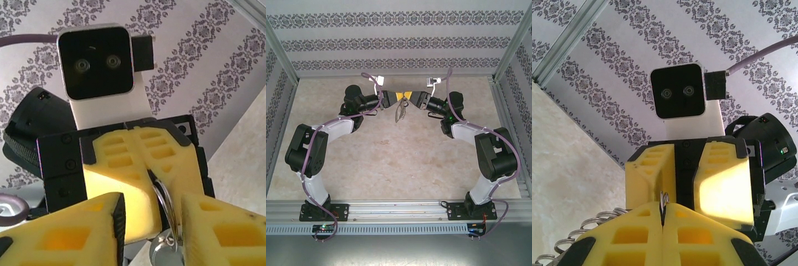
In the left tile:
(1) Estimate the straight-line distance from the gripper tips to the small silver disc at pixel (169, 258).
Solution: 24 millimetres
